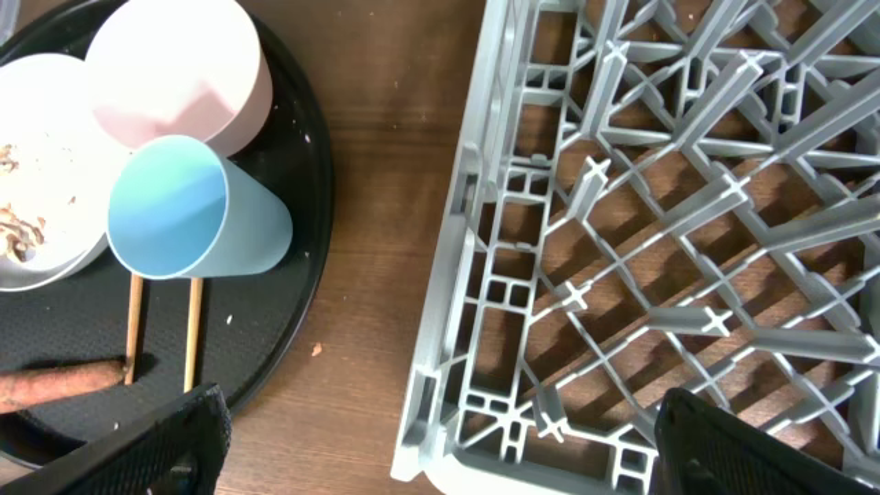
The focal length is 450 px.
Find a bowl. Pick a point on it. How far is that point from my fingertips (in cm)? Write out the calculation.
Where the fingertips would meet: pixel (435, 410), depth ≈ 9.5 cm
Bowl: pixel (175, 61), depth ≈ 32.7 cm
Forward = object depth − fingertip depth = 32.7 − 9.5 = 23.2 cm
Right of the fingertips ≈ -19.2 cm
Down from the fingertips ≈ -17.2 cm
Distance = √(forward² + right² + down²) = √(23.2² + (-19.2)² + (-17.2)²) = 34.7 cm
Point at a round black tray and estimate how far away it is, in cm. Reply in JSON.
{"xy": [62, 321], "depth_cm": 33.4}
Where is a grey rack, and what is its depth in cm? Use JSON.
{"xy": [747, 83], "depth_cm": 18.5}
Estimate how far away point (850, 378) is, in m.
0.220
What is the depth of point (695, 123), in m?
0.228
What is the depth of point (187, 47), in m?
0.323
